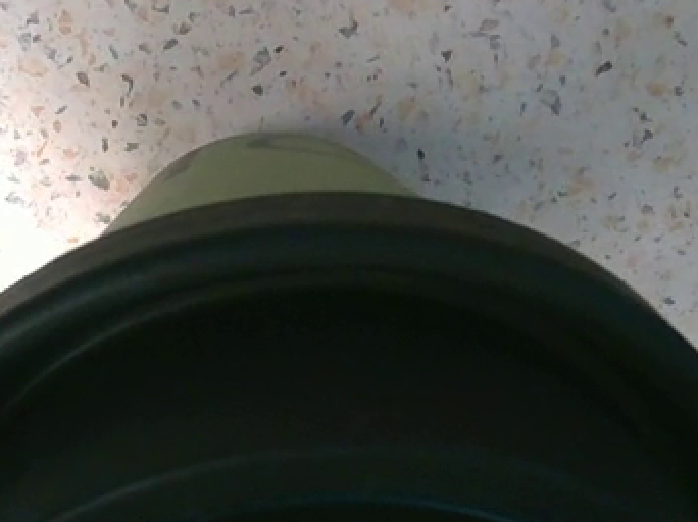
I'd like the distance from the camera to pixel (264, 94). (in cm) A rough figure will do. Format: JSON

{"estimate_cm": 16}

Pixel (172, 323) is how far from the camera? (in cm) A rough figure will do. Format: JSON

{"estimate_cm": 6}

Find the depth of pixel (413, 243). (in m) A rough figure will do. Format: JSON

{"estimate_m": 0.06}

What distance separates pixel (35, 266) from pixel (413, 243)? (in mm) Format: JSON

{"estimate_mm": 128}

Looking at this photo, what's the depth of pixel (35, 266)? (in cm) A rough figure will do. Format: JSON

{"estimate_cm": 17}

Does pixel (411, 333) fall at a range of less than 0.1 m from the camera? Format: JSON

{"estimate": true}

